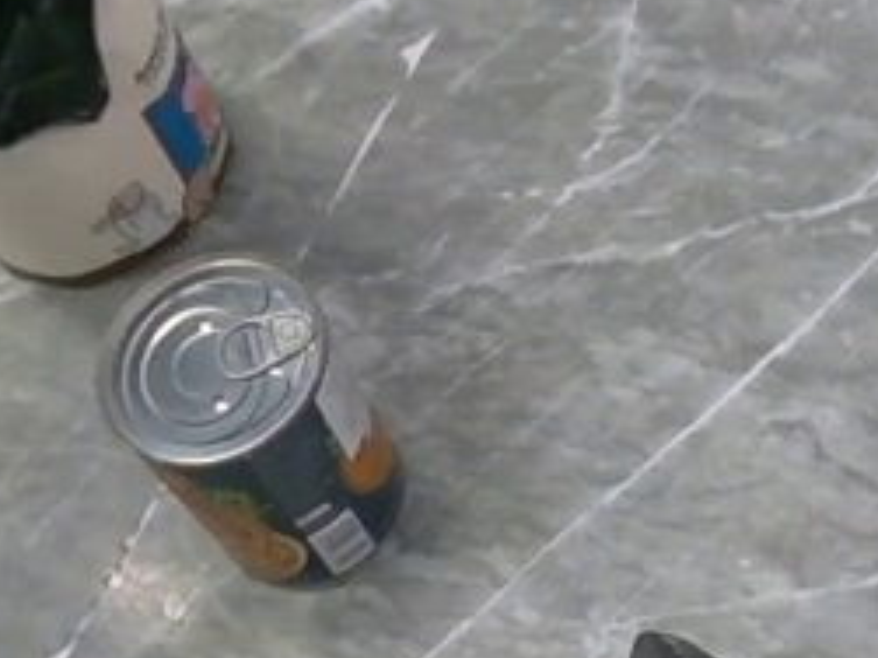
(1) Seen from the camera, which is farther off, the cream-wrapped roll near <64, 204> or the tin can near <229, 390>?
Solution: The cream-wrapped roll.
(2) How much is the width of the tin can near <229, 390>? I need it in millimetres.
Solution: 65 millimetres, roughly.
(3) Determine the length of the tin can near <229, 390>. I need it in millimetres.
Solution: My estimate is 119 millimetres.
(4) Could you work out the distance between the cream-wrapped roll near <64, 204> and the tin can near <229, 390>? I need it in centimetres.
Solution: Roughly 16.4 centimetres.
